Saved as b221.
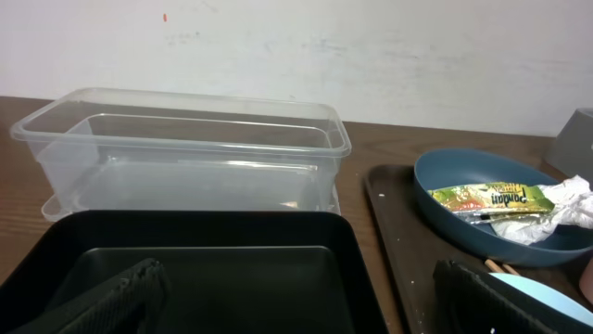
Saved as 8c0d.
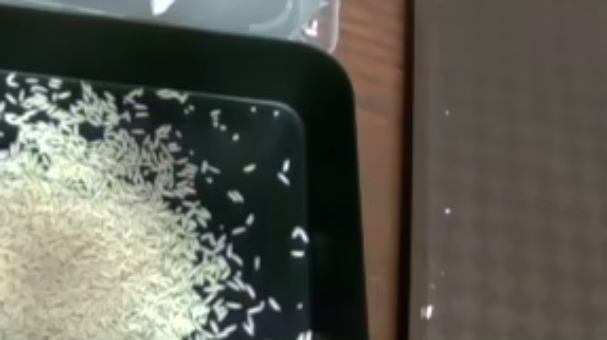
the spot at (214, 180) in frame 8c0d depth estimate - 32.3 cm
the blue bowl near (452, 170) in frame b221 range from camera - 44.8 cm
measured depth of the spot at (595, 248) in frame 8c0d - 37.3 cm
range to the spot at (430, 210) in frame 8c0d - 35.3 cm
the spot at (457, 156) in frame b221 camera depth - 44.9 cm
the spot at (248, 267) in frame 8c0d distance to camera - 31.2 cm
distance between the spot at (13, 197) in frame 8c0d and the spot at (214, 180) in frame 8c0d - 9.2 cm
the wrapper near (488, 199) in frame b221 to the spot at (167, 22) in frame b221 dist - 56.9 cm
